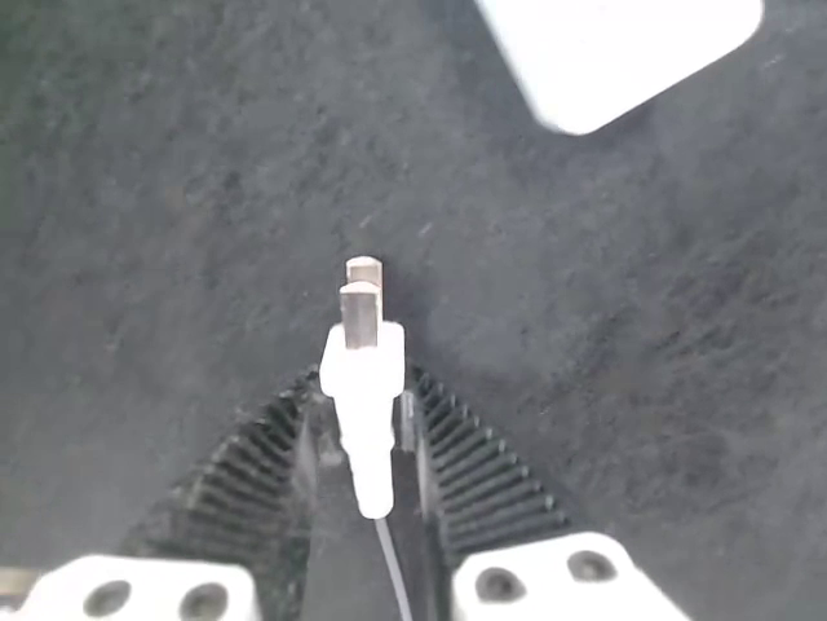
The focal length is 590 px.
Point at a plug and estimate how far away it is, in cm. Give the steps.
Pixel: (366, 390)
Edge pixels: (321, 386), (404, 389)
Size in pixels = √((404 - 321)² + (389 - 386)²) = 83 px
Actual size ≈ 1.6 cm
Distance = focal length × actual size / size in pixels = 590 × 1.6 / 83 = 11.4 cm
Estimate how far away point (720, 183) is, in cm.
11.1
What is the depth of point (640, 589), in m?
0.07
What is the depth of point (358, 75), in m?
0.10
